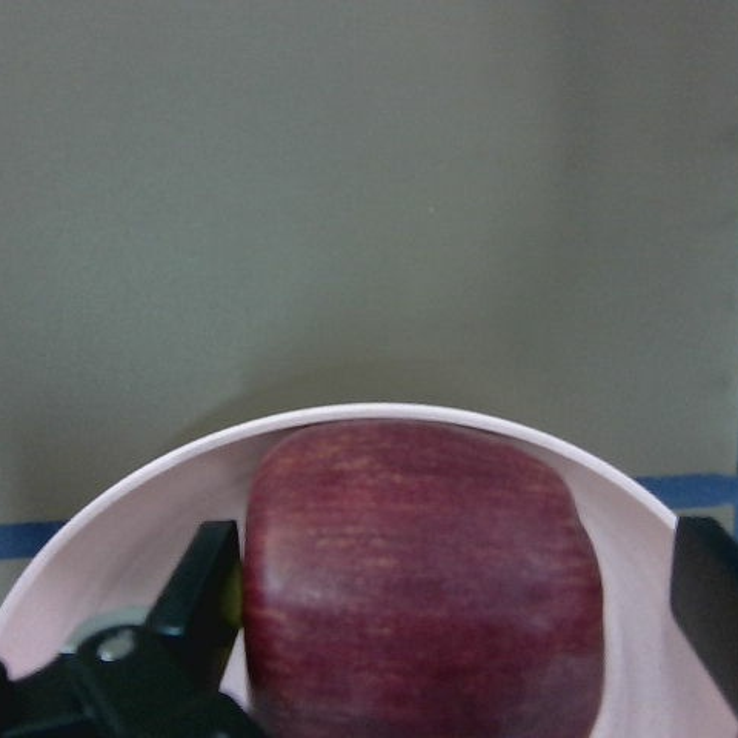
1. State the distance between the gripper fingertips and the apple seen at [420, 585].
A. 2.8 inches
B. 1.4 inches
B
